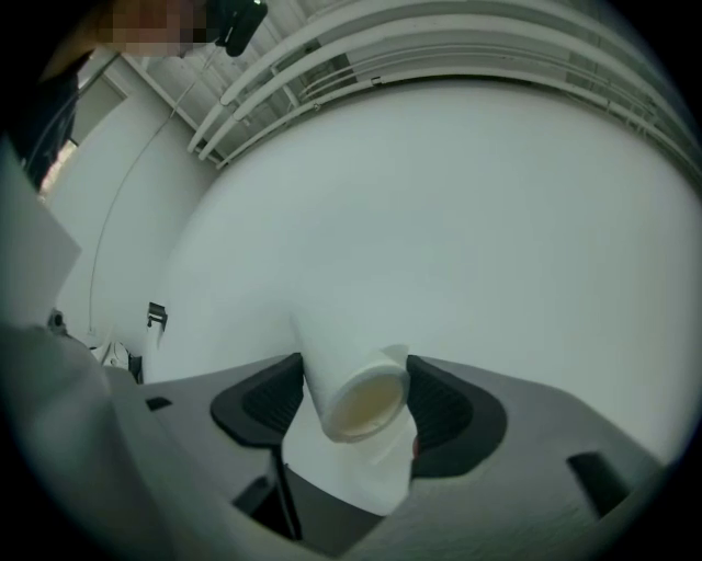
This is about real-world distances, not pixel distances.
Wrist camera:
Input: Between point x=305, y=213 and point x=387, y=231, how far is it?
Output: 212 millimeters
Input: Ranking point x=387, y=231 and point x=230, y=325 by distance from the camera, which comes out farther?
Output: point x=230, y=325
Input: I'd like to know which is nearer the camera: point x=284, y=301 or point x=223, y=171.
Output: point x=284, y=301
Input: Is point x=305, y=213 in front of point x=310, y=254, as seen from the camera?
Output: no
